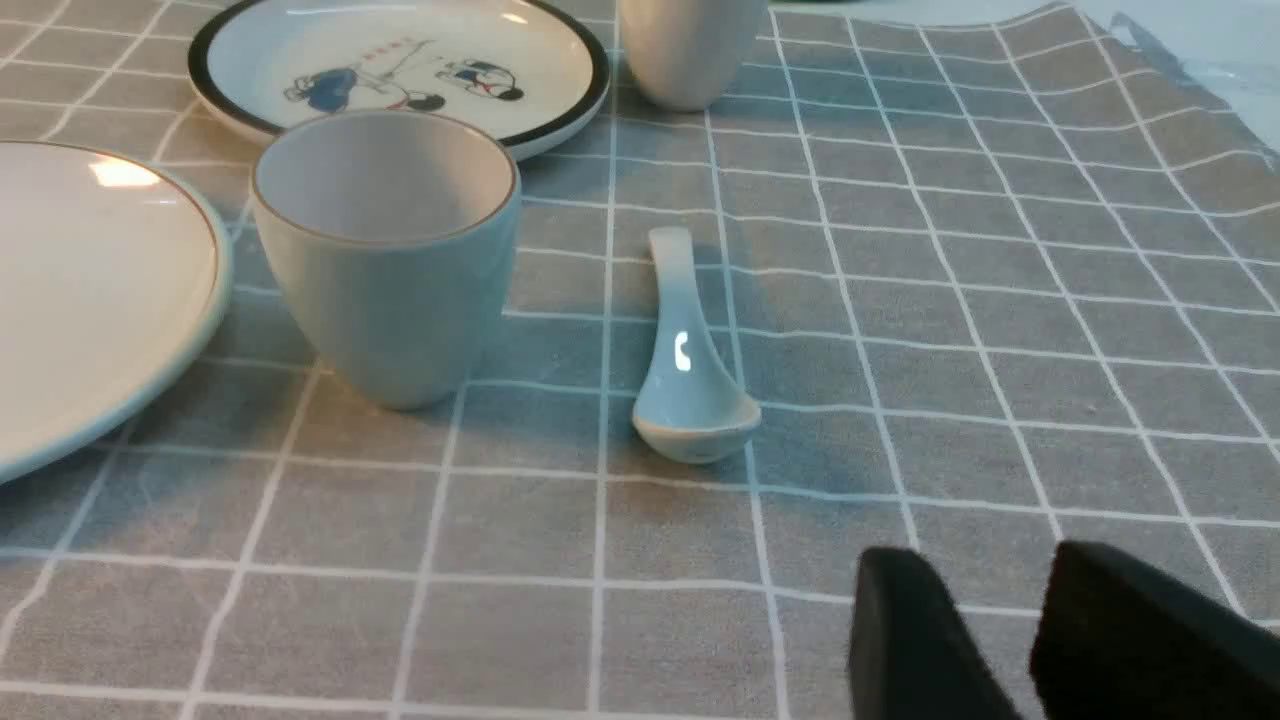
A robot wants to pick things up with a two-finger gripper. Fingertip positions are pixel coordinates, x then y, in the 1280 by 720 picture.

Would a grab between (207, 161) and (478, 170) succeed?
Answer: No

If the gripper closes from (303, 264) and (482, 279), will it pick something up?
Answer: No

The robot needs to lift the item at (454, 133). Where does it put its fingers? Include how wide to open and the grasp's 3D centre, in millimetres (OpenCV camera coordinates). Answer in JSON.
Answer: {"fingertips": [[238, 262], [543, 245]], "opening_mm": 90, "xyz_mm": [-80, -38, 280]}

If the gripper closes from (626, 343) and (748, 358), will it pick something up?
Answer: Yes

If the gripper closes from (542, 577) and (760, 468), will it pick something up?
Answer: No

